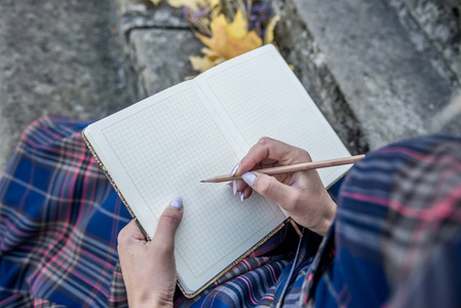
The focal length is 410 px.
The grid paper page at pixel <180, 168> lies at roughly 0.454 meters from the camera.
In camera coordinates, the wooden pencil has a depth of 0.420 meters.
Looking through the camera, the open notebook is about 0.467 meters away.
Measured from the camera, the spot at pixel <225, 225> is 0.457 meters away.
